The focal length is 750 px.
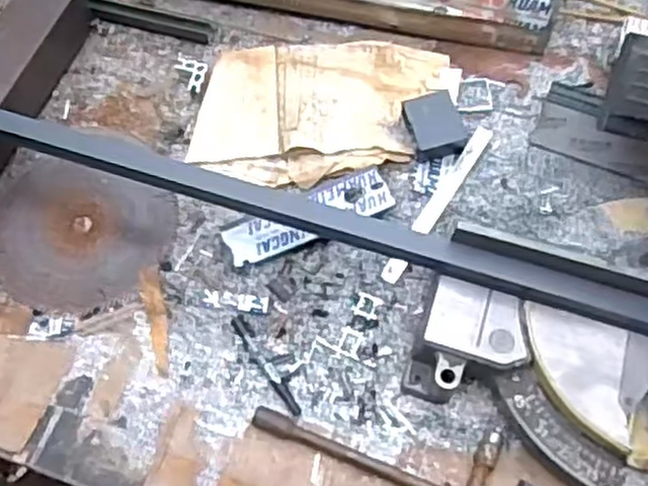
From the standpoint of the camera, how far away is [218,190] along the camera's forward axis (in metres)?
0.894

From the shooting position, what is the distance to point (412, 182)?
94.5 cm

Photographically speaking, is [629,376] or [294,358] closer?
[629,376]

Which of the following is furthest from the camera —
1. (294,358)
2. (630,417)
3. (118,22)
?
(118,22)

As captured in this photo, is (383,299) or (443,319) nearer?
(443,319)

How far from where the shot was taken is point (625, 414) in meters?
0.752

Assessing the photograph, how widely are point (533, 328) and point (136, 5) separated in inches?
27.97

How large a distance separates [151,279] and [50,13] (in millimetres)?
394

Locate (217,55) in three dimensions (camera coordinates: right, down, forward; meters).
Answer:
(-0.151, -0.265, 1.038)

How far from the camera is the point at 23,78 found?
3.099ft

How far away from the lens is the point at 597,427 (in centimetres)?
74.5

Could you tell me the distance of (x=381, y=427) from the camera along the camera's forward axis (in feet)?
2.684

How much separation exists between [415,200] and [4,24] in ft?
1.976

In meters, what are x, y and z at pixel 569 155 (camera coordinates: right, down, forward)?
(0.304, -0.109, 0.947)

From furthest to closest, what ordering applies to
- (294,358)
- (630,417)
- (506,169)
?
(506,169), (294,358), (630,417)

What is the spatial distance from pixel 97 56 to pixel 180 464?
0.595 meters

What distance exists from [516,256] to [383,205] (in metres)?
0.186

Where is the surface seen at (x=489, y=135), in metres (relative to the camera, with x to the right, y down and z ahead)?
(0.210, -0.138, 0.963)

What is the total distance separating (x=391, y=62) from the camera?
100.8 centimetres

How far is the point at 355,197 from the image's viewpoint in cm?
90.9

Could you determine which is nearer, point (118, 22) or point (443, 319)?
point (443, 319)

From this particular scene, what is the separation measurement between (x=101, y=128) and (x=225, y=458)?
1.568ft

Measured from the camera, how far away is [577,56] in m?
1.017
